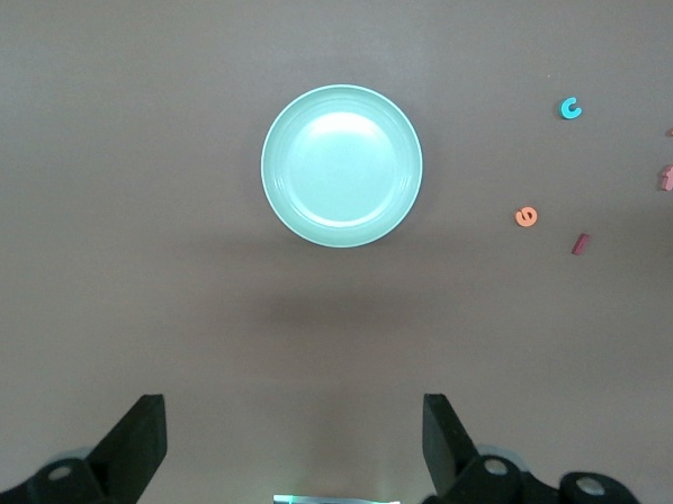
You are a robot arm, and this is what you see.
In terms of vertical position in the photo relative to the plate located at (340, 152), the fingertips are further down.
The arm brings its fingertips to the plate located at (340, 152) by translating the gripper 0.031 meters to the right, 0.137 meters up and 0.399 meters forward.
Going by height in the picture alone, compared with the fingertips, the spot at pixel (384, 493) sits lower.
